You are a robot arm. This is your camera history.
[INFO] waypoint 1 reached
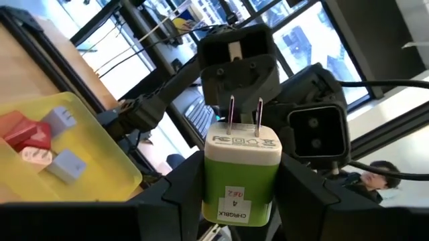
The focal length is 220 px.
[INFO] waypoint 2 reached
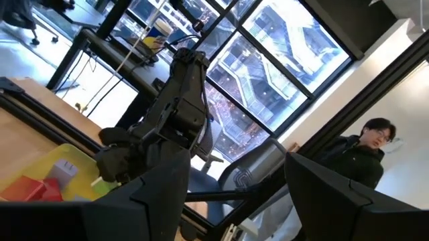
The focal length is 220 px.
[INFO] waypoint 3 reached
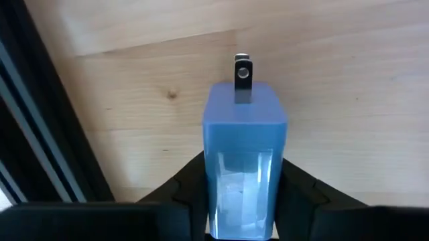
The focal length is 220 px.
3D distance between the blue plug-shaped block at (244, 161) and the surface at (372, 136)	79 millimeters
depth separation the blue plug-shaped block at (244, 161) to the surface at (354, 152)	40 millimeters
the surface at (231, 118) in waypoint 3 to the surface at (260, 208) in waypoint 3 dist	37 millimeters
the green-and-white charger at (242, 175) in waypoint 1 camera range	90 millimeters
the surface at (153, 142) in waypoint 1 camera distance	763 millimeters
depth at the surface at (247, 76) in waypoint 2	3332 millimeters
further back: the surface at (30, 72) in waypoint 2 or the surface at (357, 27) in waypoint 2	the surface at (357, 27) in waypoint 2
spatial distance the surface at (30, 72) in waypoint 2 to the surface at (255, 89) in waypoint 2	2732 millimeters
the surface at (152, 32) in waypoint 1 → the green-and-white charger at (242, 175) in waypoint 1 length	983 millimeters
